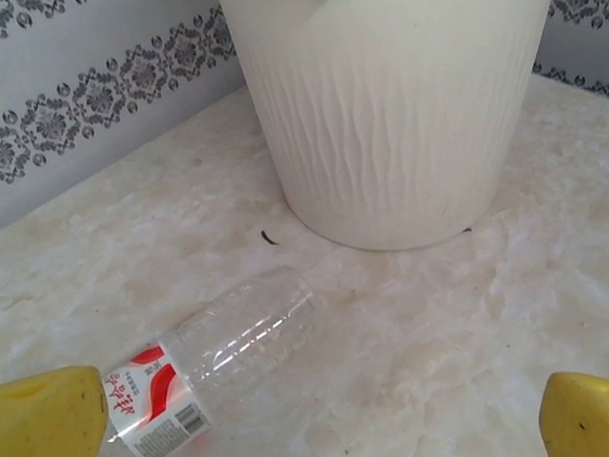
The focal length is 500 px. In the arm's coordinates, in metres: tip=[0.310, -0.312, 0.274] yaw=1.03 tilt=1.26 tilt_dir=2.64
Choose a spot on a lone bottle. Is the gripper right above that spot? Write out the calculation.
Lone bottle: at (220, 354)
Going straight down, the gripper lands: below the picture
Gap right in the picture ≈ -0.097 m
Gap up in the picture ≈ 0.146 m
Picture right, in the arm's axes = (cos(yaw), sin(yaw)) = (cos(1.03), sin(1.03)) = (0.515, 0.857)
Picture up, in the arm's axes = (-sin(yaw), cos(yaw)) = (-0.857, 0.515)
Move = gap right * picture right + gap up * picture up = -0.097 * (0.515, 0.857) + 0.146 * (-0.857, 0.515) = (-0.175, -0.008) m
New position = tip + move = (0.310, -0.312) + (-0.175, -0.008) = (0.135, -0.320) m
Length of the move = sqrt((-0.175)^2 + (-0.008)^2) = 0.175 m
Lined up (within 0.02 m)? 0.175 >= 0.02, so no
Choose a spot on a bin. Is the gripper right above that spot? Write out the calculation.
Bin: at (390, 97)
Going straight down, the gripper lands: below the picture
Gap right in the picture ≈ 0.034 m
Gap up in the picture ≈ 0.228 m
Picture right, in the arm's axes = (cos(yaw), sin(yaw)) = (cos(1.03), sin(1.03)) = (0.515, 0.857)
Picture up, in the arm's axes = (-sin(yaw), cos(yaw)) = (-0.857, 0.515)
Move = gap right * picture right + gap up * picture up = 0.034 * (0.515, 0.857) + 0.228 * (-0.857, 0.515) = (-0.178, 0.147) m
New position = tip + move = (0.310, -0.312) + (-0.178, 0.147) = (0.132, -0.165) m
Length of the move = sqrt((-0.178)^2 + 0.147^2) = 0.231 m
Lined up (within 0.02 m)? 0.231 >= 0.02, so no
